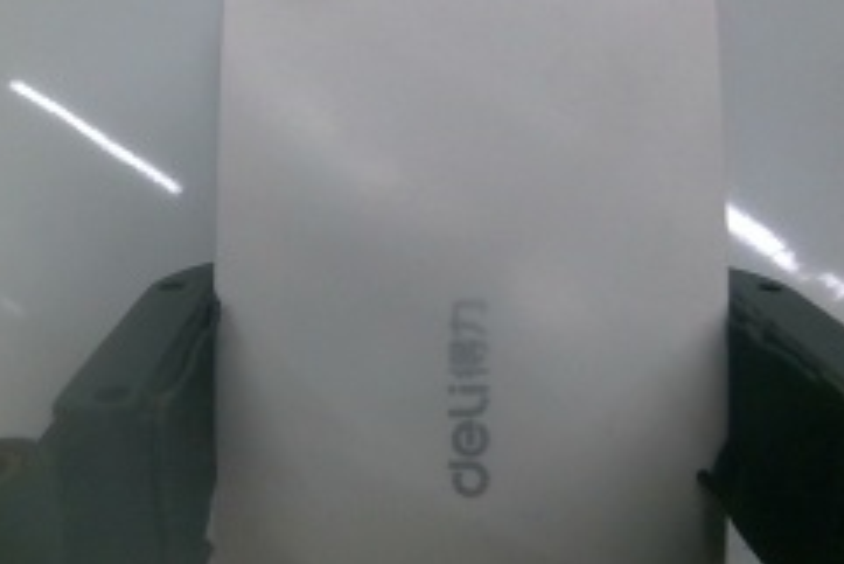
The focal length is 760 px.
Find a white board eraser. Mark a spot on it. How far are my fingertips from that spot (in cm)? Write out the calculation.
Where the fingertips would meet: at (451, 313), depth ≈ 11.2 cm
White board eraser: at (471, 250), depth ≈ 8.7 cm
Ahead = object depth - fingertip depth = 8.7 - 11.2 = -2.5 cm
Right of the fingertips ≈ 0.0 cm
Down from the fingertips ≈ -0.9 cm
Total distance = sqrt(ahead^2 + right^2 + down^2) = sqrt((-2.5)^2 + 0.0^2 + (-0.9)^2) = 2.7 cm
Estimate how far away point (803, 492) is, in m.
0.074
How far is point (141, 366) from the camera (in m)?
0.074
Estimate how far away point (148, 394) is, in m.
0.070
